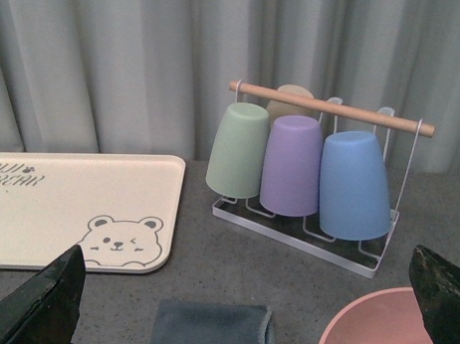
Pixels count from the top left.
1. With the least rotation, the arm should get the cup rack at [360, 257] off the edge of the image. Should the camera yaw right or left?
left
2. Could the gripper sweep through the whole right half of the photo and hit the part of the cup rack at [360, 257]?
yes
